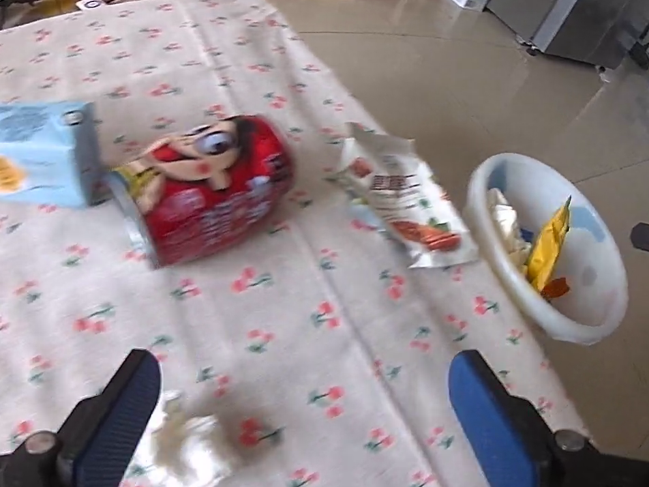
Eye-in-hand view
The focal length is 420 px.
Prompt: Of the torn snack wrapper and the crumpled white tissue, is the crumpled white tissue the one that isn't nearer the camera?
Response: no

Prompt: To keep the crumpled white tissue from colliding with the torn snack wrapper, which sideways direction in the image should it not be moved, right or left?
Response: right

Prompt: Raising the minimum range of a depth filter until one of the torn snack wrapper or the crumpled white tissue is dropped, which goes first?
Response: the crumpled white tissue

Prompt: If the crumpled white tissue were pushed directly away from the centre of the photo, which way would it move in the image, right or left?
Response: left

Prompt: Is the strip of image to the left of the pale blue carton at column 6, row 153 wider than the strip to its right?
Response: no

